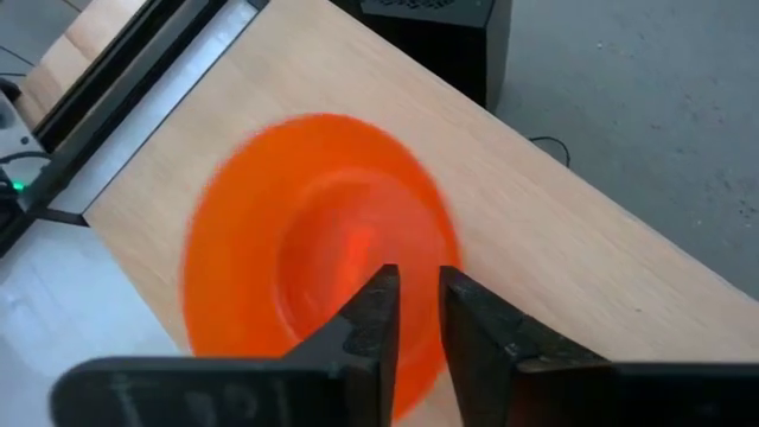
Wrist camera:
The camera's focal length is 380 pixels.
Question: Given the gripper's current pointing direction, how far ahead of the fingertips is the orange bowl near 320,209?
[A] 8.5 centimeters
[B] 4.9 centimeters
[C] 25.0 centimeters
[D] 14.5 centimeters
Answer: A

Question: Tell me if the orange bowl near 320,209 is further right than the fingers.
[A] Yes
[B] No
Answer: B

